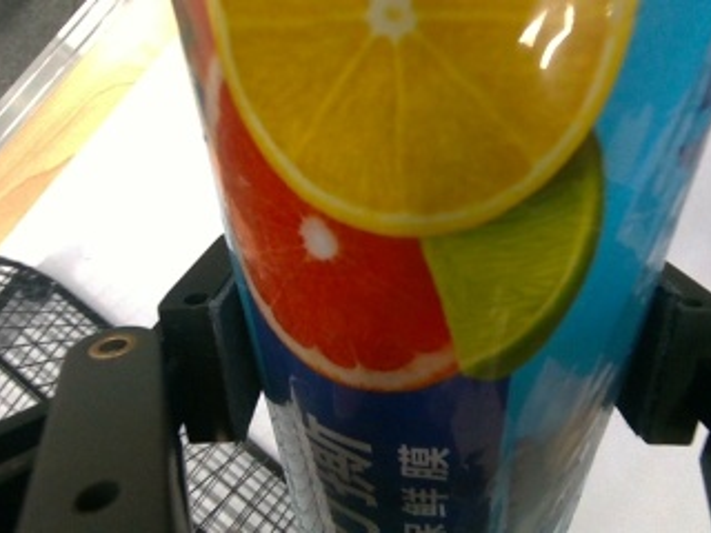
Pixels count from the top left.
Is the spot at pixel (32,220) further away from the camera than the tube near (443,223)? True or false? true
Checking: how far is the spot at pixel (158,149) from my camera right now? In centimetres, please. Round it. About 33 centimetres from the camera.
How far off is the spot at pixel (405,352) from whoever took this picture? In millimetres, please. That's 60 millimetres.
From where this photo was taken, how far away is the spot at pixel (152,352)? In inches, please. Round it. Estimated at 3 inches.
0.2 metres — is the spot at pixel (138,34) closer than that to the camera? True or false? false
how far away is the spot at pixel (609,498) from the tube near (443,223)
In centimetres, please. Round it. Around 30 centimetres.
